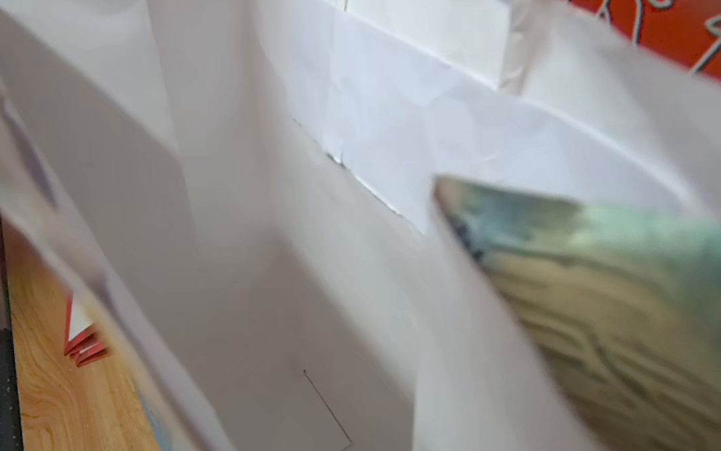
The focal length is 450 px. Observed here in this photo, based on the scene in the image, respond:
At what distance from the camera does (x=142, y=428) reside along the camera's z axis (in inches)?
11.48

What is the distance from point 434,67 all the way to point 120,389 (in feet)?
1.034

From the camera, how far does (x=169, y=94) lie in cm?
18.2

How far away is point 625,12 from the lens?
61.9cm

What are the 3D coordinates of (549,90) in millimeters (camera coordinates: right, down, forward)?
(40, -26, 107)

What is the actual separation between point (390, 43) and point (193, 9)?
86mm

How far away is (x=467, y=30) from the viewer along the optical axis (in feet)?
0.396

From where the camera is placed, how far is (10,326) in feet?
1.169

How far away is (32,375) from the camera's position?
0.318 m

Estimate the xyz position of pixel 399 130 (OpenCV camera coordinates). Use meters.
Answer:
(0.012, -0.029, 0.156)

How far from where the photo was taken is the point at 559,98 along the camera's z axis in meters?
0.105

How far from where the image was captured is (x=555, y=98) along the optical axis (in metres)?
0.106

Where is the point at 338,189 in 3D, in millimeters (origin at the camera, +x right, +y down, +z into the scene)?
(-11, -14, 198)

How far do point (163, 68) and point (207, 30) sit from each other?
2.3 centimetres

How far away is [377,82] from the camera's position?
0.510 feet
